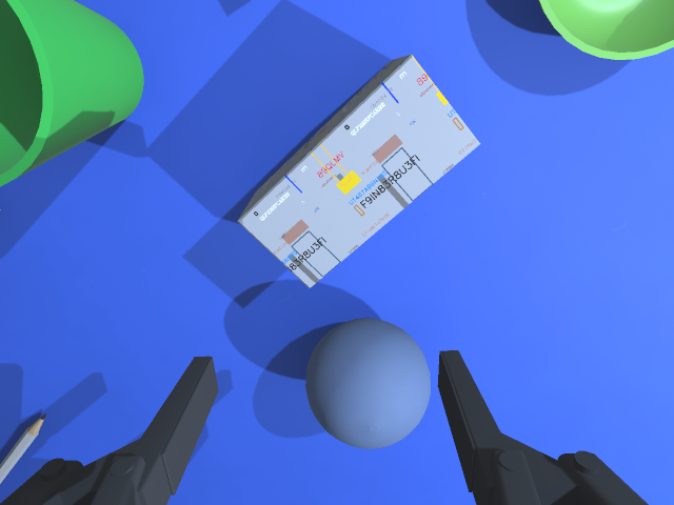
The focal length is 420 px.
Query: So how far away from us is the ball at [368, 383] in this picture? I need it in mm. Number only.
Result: 207
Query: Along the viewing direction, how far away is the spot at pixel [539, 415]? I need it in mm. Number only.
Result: 300
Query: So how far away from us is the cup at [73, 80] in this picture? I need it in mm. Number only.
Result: 136
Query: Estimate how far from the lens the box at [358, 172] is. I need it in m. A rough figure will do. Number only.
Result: 0.18
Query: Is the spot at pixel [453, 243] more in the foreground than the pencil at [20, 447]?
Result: Yep
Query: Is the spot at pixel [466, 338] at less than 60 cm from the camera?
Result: Yep
